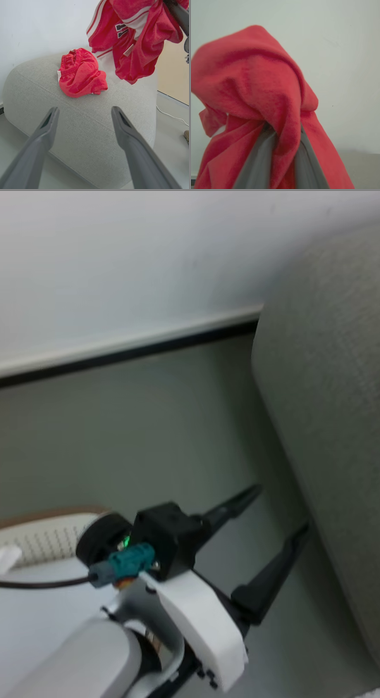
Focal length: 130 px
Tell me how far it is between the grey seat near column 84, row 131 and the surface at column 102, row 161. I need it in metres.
Around 0.101 metres.

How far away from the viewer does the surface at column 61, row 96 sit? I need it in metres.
0.381 metres from the camera.

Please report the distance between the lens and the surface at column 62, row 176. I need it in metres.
Close to 0.493 metres.

